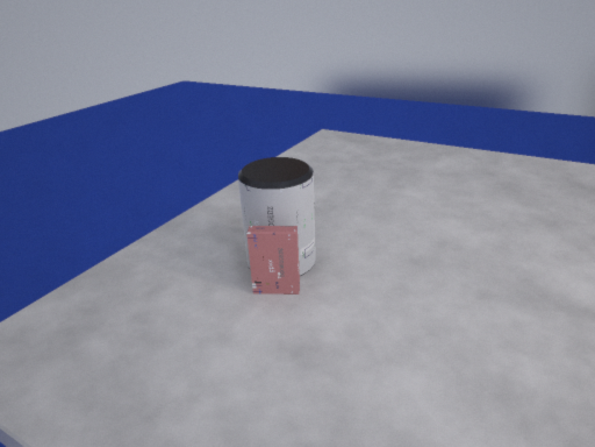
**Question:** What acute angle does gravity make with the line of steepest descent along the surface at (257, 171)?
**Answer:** 90 deg.

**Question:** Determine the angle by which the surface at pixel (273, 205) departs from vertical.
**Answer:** 0 deg.

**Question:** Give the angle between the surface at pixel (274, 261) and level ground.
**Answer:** 90 deg.

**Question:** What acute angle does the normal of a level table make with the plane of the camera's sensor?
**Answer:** 29 deg.

